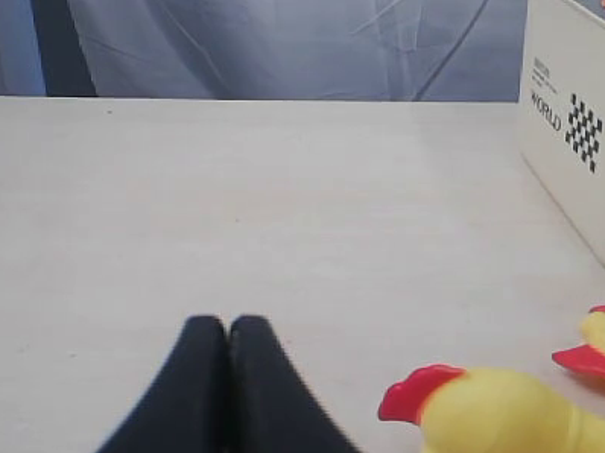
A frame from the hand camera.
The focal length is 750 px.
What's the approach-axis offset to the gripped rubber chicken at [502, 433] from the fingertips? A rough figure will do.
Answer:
0.14 metres.
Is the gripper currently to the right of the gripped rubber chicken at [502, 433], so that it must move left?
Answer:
no
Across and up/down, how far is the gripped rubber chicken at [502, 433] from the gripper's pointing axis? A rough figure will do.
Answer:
Right by 0.11 metres, then down by 0.13 metres.
